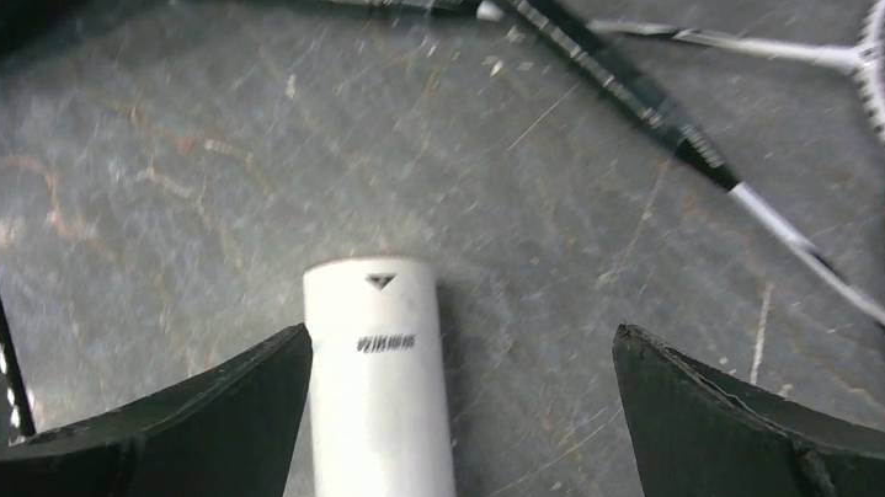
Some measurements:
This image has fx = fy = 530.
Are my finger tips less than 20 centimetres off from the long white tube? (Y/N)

Y

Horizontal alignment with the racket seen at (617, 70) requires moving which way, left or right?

Right

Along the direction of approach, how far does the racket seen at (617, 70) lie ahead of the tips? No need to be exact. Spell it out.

Seventeen centimetres

